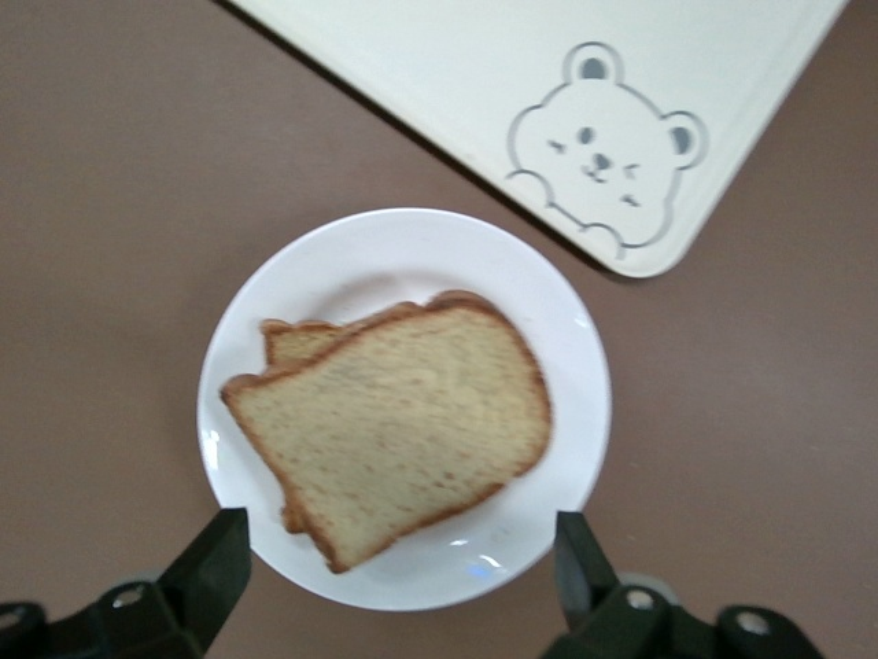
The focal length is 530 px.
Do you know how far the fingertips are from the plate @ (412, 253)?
16.7 cm.
